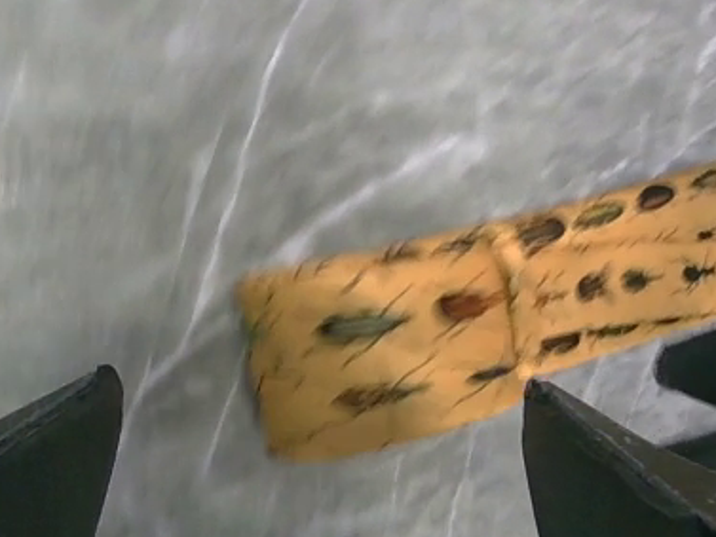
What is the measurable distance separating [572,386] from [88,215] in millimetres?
208

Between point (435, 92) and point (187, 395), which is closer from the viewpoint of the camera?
point (187, 395)

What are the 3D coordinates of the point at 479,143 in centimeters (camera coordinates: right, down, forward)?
(4.8, -4.9, 29.7)

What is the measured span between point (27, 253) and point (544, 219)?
0.19 metres

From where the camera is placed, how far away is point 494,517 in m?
0.30

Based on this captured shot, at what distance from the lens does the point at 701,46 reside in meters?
0.36

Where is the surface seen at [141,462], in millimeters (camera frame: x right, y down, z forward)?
(-70, 63, 236)

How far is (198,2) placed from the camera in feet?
0.81

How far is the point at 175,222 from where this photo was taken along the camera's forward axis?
0.24m

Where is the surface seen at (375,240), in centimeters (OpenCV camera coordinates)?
(0.6, -1.0, 27.5)

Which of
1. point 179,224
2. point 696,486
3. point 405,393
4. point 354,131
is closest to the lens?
point 696,486

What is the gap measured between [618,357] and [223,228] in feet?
0.62

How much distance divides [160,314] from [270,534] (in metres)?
0.09

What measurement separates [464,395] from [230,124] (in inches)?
4.63

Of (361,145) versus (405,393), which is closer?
(405,393)

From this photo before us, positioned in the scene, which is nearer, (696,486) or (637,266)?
(696,486)

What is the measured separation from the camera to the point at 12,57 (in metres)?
0.22

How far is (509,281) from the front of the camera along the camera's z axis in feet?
0.93

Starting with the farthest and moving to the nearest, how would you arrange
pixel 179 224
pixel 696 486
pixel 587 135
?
pixel 587 135 → pixel 179 224 → pixel 696 486

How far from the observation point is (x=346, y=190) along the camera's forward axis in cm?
27.0

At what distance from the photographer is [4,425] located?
11.0 cm

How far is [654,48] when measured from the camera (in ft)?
1.12

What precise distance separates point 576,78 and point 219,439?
20.9 cm
